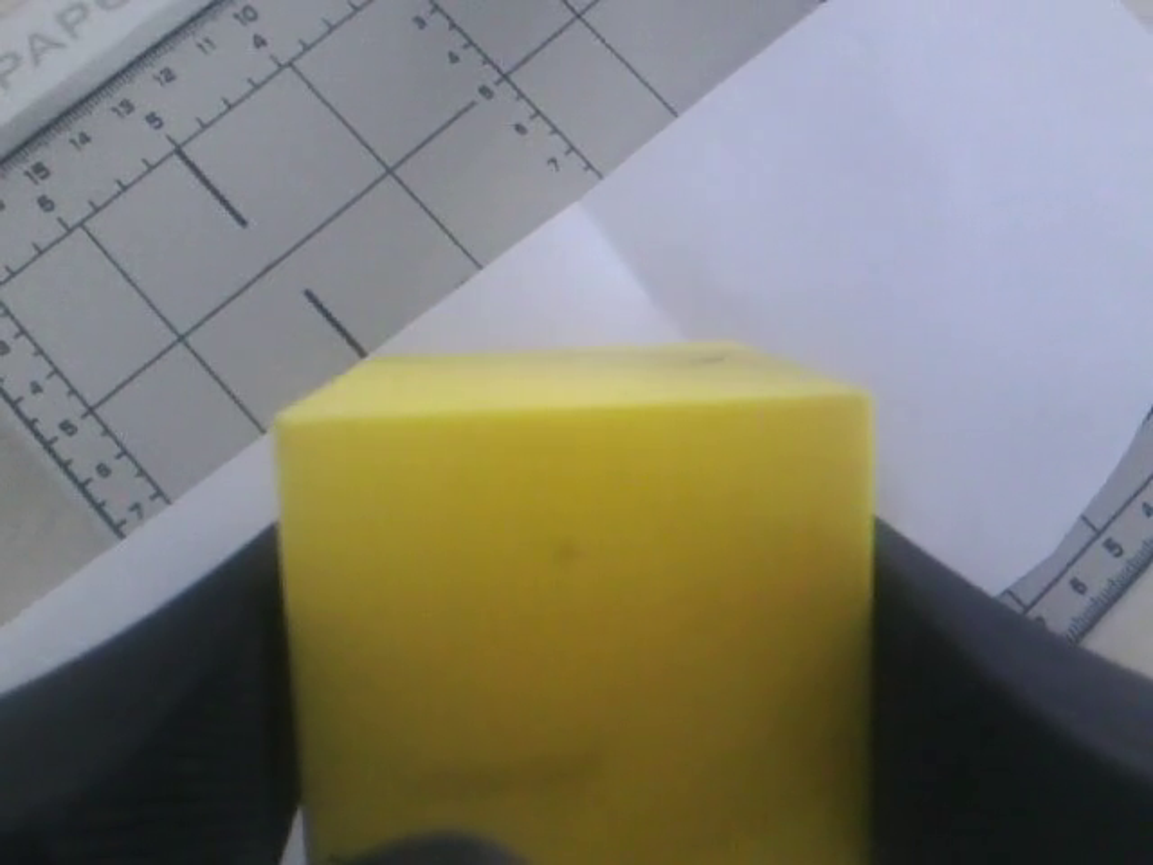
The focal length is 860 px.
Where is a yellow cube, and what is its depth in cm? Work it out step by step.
Pixel: (579, 572)
Opposite edges: (287, 604), (871, 604)
Size in pixels = 871 - 287 = 584 px
Real size ~ 6.3 cm
Depth = focal length * real size / size in pixels = 860 * 6.3 / 584 = 9.3 cm
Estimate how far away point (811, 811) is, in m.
0.092
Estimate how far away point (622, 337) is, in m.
0.169
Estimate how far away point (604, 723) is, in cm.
9.4
